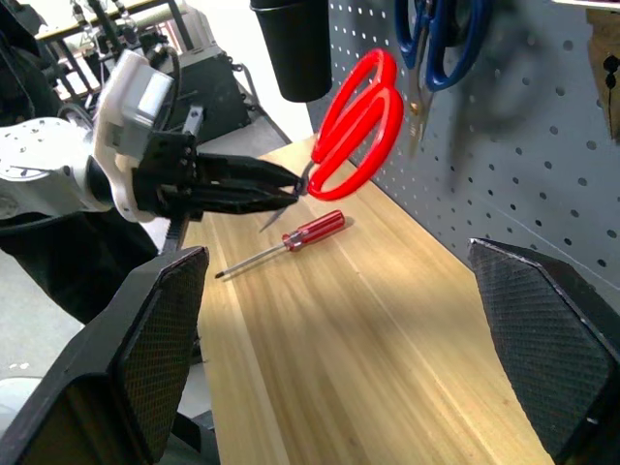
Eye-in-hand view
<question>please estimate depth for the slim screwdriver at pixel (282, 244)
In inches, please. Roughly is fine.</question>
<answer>19 in</answer>
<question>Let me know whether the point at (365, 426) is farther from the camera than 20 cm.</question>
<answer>yes</answer>
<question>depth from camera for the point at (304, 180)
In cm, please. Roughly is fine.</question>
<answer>30 cm</answer>
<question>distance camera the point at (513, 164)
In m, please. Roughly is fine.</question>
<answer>0.27 m</answer>
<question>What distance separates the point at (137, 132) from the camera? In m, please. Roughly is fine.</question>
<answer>0.21 m</answer>
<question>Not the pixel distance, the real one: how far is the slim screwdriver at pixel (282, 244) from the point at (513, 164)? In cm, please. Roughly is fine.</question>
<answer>29 cm</answer>
